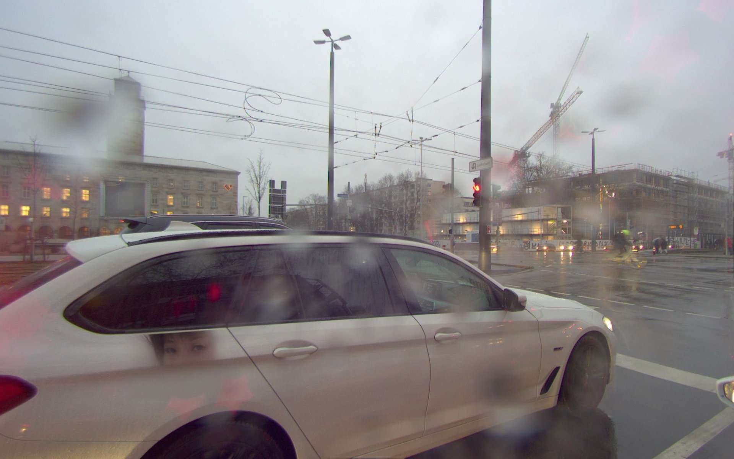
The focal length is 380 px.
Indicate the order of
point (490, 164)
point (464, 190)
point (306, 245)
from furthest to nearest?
point (464, 190), point (490, 164), point (306, 245)

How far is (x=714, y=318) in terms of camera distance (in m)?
6.81

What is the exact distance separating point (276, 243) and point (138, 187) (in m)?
53.8

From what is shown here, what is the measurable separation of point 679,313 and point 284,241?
8.09m

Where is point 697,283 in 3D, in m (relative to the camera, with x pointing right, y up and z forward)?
(9.62, -1.45, 11.06)

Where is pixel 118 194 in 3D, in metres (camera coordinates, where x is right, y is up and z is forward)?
(-30.97, 4.49, 46.38)

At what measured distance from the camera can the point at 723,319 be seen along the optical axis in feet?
22.1

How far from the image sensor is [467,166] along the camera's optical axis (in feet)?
49.6

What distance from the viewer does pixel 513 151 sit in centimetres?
1419

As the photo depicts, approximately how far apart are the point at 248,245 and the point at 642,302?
9056mm

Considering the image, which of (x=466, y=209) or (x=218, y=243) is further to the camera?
(x=466, y=209)

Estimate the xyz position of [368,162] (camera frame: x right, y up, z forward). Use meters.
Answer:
(-0.10, 4.17, 23.44)

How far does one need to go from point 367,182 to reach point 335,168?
2.15 meters

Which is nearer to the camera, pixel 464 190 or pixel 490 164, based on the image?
pixel 490 164

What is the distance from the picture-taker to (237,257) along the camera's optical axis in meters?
2.05

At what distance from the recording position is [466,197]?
1501 centimetres

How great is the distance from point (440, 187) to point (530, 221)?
6815cm

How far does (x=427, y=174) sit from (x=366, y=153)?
8.60m

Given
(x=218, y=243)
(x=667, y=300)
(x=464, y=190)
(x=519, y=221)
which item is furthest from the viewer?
(x=519, y=221)

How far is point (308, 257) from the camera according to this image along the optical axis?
2.22m

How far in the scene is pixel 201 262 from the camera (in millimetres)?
1942

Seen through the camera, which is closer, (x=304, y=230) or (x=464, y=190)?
(x=304, y=230)

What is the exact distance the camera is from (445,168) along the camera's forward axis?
15.2 meters
